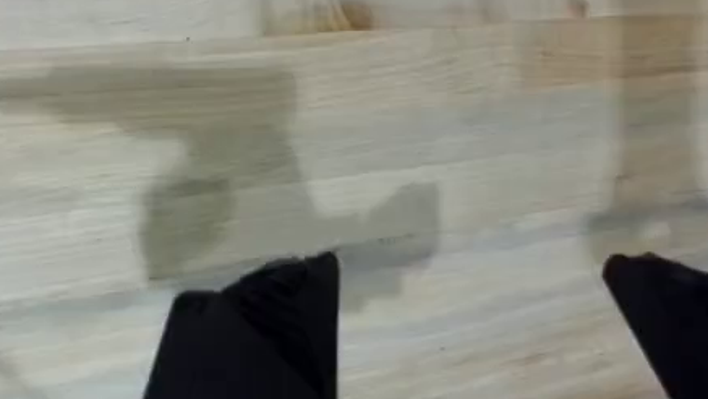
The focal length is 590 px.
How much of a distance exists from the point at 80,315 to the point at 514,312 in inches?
11.89

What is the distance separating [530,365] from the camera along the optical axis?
45.5cm

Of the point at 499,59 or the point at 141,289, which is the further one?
the point at 499,59

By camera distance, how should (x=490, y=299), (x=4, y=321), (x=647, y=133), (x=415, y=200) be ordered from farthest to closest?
(x=647, y=133), (x=490, y=299), (x=415, y=200), (x=4, y=321)

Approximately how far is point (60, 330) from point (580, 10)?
409 mm

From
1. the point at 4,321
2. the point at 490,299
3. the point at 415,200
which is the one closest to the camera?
the point at 4,321

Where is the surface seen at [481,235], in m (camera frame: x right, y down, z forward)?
(0.093, 0.027, 0.429)

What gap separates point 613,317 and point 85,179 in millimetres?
402

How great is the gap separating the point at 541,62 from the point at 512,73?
2.5 centimetres

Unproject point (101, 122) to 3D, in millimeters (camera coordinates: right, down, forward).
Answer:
(-147, -44, 341)

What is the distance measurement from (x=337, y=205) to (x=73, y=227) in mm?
162

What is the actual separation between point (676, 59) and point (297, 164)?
31.0cm

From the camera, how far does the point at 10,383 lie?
0.339 metres

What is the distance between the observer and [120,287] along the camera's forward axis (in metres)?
0.353

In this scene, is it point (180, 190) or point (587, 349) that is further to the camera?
point (587, 349)

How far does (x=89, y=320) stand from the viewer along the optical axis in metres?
0.349

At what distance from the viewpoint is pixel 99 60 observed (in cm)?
33.7

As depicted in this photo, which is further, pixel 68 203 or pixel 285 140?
pixel 285 140

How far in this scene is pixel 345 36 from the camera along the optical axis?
0.381 metres

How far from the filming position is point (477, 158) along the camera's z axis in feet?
1.382

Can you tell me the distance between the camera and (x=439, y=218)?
417mm

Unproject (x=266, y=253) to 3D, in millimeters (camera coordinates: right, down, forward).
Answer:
(-57, 35, 380)

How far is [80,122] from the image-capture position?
0.337 m
